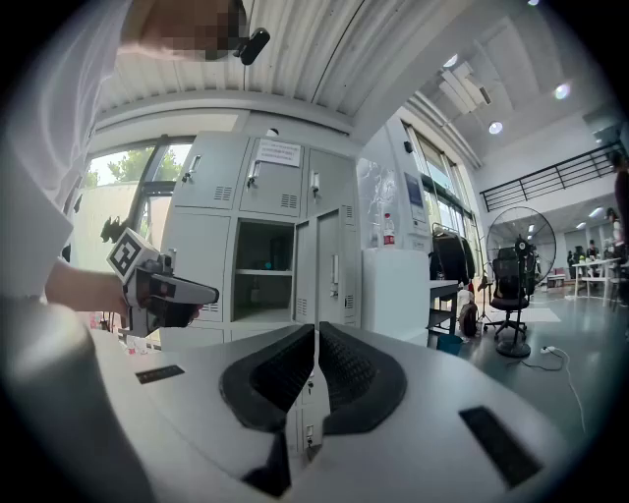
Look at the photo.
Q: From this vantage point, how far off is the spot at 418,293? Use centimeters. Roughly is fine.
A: Depth: 77 centimeters.
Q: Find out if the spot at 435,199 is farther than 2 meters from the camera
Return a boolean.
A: True
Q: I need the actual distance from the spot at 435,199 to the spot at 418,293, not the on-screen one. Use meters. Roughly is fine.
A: 2.87 meters
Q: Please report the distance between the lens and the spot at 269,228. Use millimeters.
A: Maybe 703 millimeters.
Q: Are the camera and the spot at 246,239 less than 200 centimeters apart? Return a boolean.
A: True
